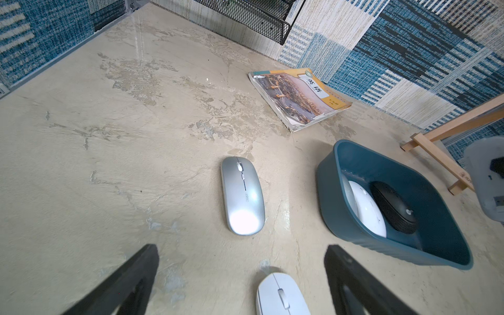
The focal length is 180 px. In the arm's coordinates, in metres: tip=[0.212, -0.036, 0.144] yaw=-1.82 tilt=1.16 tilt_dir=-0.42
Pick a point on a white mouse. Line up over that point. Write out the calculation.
White mouse: at (279, 298)
Going straight down, the gripper lands at: (200, 276)
Gap right in the picture ~ 0.081 m
Gap up in the picture ~ -0.018 m
Picture right, in the arm's axes = (cos(yaw), sin(yaw)) = (cos(-1.82), sin(-1.82)) = (-0.247, -0.969)
Picture up, in the arm's axes = (-sin(yaw), cos(yaw)) = (0.969, -0.247)
Move = gap right * picture right + gap up * picture up = 0.081 * (-0.247, -0.969) + (-0.018) * (0.969, -0.247) = (-0.037, -0.074) m
Target = tip + move = (0.212, -0.036) + (-0.037, -0.074) = (0.175, -0.110) m
Distance to move = sqrt((-0.037)**2 + (-0.074)**2) = 0.083 m
Lined up to begin with (within 0.02 m)? 0.083 >= 0.02, so no
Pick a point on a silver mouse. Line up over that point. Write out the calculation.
Silver mouse: at (244, 201)
Going straight down, the gripper lands at: (200, 276)
Gap right in the picture ~ 0.041 m
Gap up in the picture ~ 0.077 m
Picture right, in the arm's axes = (cos(yaw), sin(yaw)) = (cos(-1.82), sin(-1.82)) = (-0.247, -0.969)
Picture up, in the arm's axes = (-sin(yaw), cos(yaw)) = (0.969, -0.247)
Move = gap right * picture right + gap up * picture up = 0.041 * (-0.247, -0.969) + 0.077 * (0.969, -0.247) = (0.064, -0.059) m
Target = tip + move = (0.212, -0.036) + (0.064, -0.059) = (0.276, -0.095) m
Distance to move = sqrt(0.064**2 + (-0.059)**2) = 0.087 m
Lined up to begin with (within 0.02 m)? 0.087 >= 0.02, so no
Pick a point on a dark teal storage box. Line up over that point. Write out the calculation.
Dark teal storage box: at (436, 245)
Going straight down, the gripper lands at: (200, 276)
Gap right in the picture ~ 0.408 m
Gap up in the picture ~ 0.051 m
Picture right, in the arm's axes = (cos(yaw), sin(yaw)) = (cos(-1.82), sin(-1.82)) = (-0.247, -0.969)
Picture up, in the arm's axes = (-sin(yaw), cos(yaw)) = (0.969, -0.247)
Move = gap right * picture right + gap up * picture up = 0.408 * (-0.247, -0.969) + 0.051 * (0.969, -0.247) = (-0.051, -0.408) m
Target = tip + move = (0.212, -0.036) + (-0.051, -0.408) = (0.161, -0.444) m
Distance to move = sqrt((-0.051)**2 + (-0.408)**2) = 0.411 m
Lined up to begin with (within 0.02 m)? 0.411 >= 0.02, so no
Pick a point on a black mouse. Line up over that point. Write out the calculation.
Black mouse: at (398, 213)
Going straight down, the gripper lands at: (200, 276)
Gap right in the picture ~ 0.335 m
Gap up in the picture ~ 0.095 m
Picture right, in the arm's axes = (cos(yaw), sin(yaw)) = (cos(-1.82), sin(-1.82)) = (-0.247, -0.969)
Picture up, in the arm's axes = (-sin(yaw), cos(yaw)) = (0.969, -0.247)
Move = gap right * picture right + gap up * picture up = 0.335 * (-0.247, -0.969) + 0.095 * (0.969, -0.247) = (0.009, -0.348) m
Target = tip + move = (0.212, -0.036) + (0.009, -0.348) = (0.221, -0.384) m
Distance to move = sqrt(0.009**2 + (-0.348)**2) = 0.348 m
Lined up to begin with (within 0.02 m)? 0.348 >= 0.02, so no
